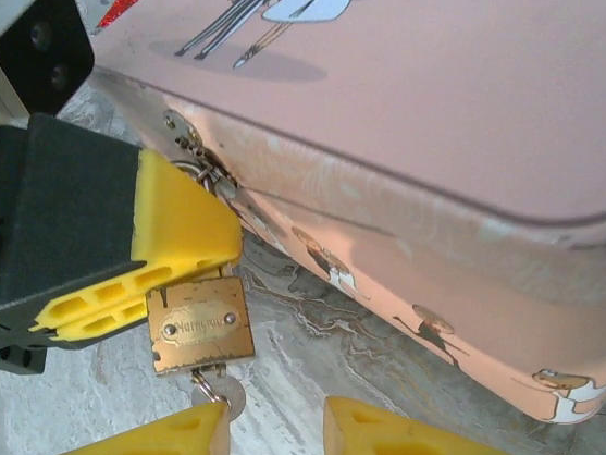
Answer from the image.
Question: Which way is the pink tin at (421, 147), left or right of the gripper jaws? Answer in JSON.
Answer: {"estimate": "right"}

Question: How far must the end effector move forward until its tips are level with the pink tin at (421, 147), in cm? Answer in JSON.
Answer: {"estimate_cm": 1.0}

